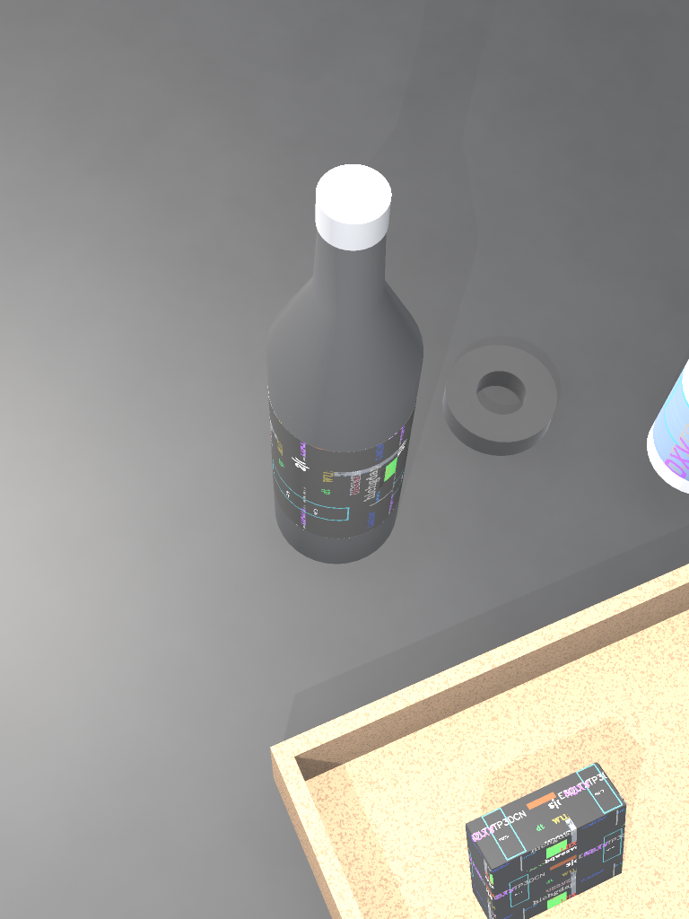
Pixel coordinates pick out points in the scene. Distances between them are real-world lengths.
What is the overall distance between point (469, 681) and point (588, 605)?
0.13 metres

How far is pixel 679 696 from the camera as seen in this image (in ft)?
2.27

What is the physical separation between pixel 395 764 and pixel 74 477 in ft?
0.87

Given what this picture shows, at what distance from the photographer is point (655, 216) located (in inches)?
33.44

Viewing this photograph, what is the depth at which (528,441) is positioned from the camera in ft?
2.47

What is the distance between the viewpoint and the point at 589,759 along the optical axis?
0.67m

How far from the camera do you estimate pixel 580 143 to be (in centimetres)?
87.8

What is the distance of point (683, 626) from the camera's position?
70.9 cm

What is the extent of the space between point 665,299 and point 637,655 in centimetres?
25.8

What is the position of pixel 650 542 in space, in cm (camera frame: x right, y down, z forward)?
(18.9, 5.1, 73.6)

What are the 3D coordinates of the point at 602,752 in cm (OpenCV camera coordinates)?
(14.6, 16.6, 67.5)

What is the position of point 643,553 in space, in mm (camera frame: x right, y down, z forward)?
(184, 58, 733)

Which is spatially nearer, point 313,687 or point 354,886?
point 354,886

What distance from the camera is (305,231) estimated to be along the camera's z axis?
834 millimetres

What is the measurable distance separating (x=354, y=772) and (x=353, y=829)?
0.102 feet

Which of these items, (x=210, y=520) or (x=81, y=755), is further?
(x=210, y=520)

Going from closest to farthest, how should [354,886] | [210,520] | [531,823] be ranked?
[531,823] → [354,886] → [210,520]

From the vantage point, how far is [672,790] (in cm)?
66.6

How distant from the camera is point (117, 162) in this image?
0.86 m

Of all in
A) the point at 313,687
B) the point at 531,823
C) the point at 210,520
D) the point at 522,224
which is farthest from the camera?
the point at 522,224

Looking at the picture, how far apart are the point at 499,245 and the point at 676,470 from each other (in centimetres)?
20.8

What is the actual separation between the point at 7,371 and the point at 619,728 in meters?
0.44
